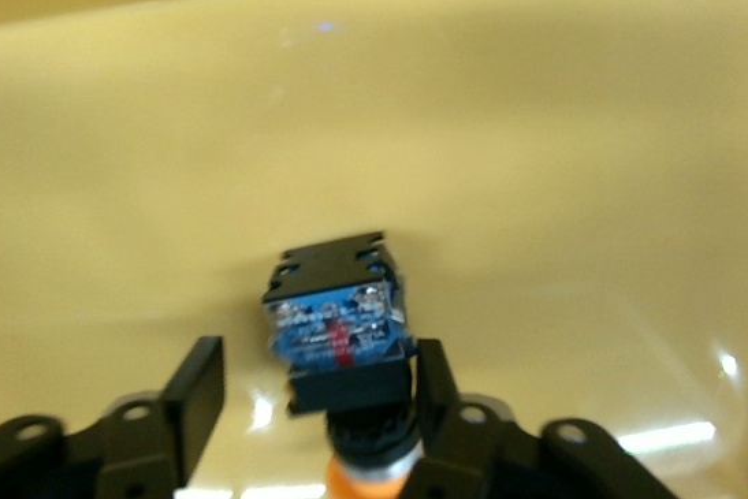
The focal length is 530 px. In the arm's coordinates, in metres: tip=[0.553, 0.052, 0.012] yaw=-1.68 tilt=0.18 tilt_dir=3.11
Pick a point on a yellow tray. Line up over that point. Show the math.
Yellow tray: pixel (506, 56)
Going straight down, the gripper lands at: (324, 366)
Gap right in the image ≈ 0.054 m
Gap up in the image ≈ 0.092 m
Image right, in the arm's axes = (cos(yaw), sin(yaw)) = (cos(-1.68), sin(-1.68)) = (-0.109, -0.994)
Image up, in the arm's axes = (-sin(yaw), cos(yaw)) = (0.994, -0.109)
Move = gap right · image right + gap up · image up = 0.054 · (-0.109, -0.994) + 0.092 · (0.994, -0.109) = (0.086, -0.064) m
New position = tip + move = (0.553, 0.052) + (0.086, -0.064) = (0.639, -0.012) m
Length of the move = √(0.086² + (-0.064)²) = 0.107 m
Lined up before the move (within 0.02 m)? 0.107 ≥ 0.02, so no
